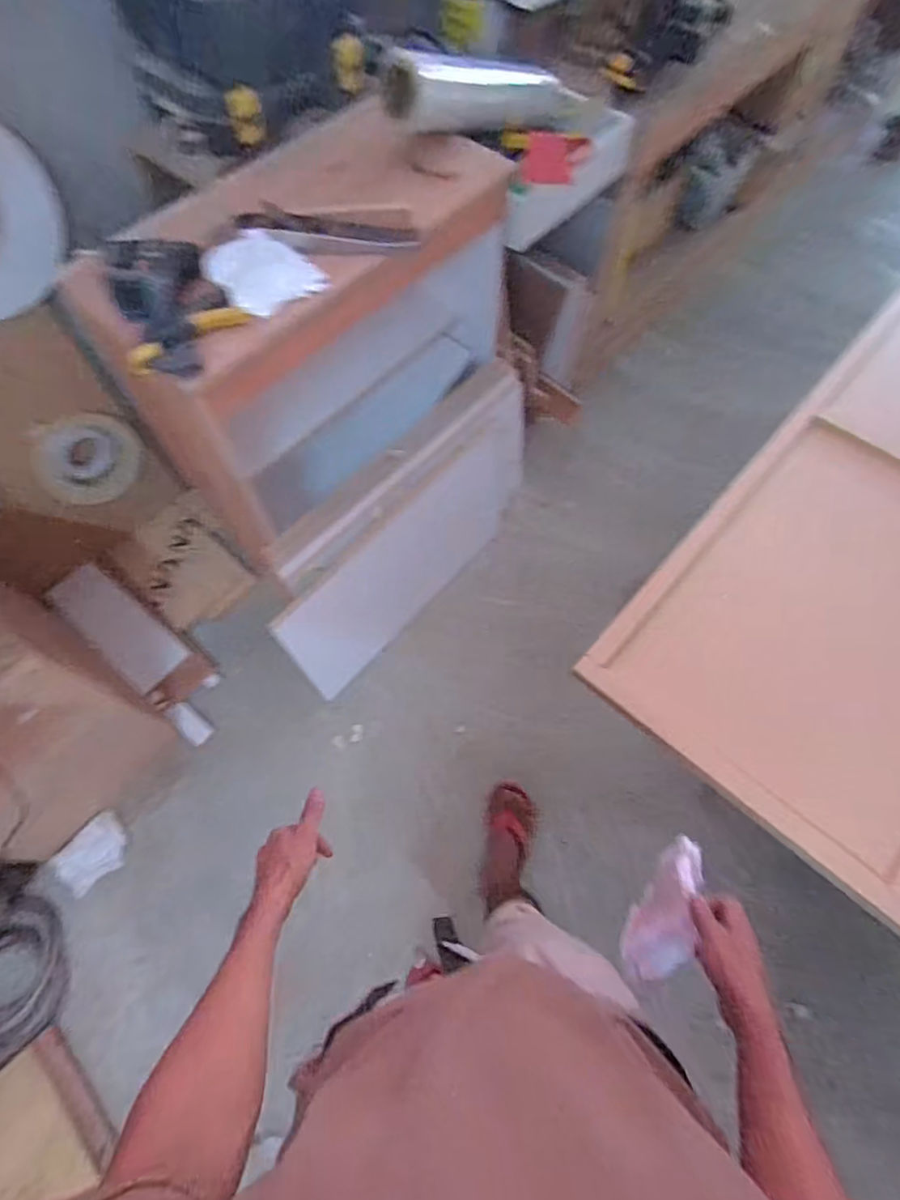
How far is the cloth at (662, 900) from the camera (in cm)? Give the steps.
Edge pixels: (677, 836), (660, 981)
Physical size ≈ 18.8 cm
Size in the image = √((677 - 660)² + (981 - 836)²) = 146 px
Focal length ≈ 580 px
Distance = focal length · physical size / size in the image = 580 · 18.8 / 146 = 74.7 cm
